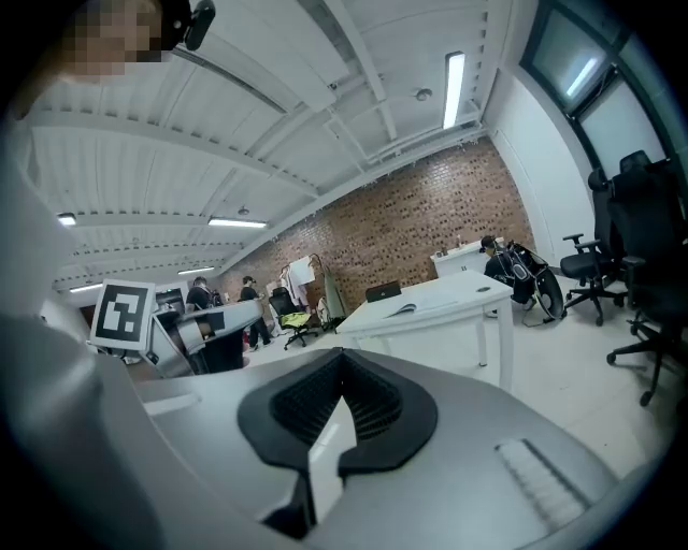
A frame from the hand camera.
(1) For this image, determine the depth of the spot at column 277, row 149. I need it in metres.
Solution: 1.8 m
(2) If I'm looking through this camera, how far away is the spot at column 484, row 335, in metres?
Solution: 0.8 m
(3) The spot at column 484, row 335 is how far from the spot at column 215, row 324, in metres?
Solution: 1.3 m
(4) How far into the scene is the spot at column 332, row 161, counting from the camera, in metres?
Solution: 2.4 m
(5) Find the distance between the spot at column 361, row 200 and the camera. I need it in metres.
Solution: 2.7 m
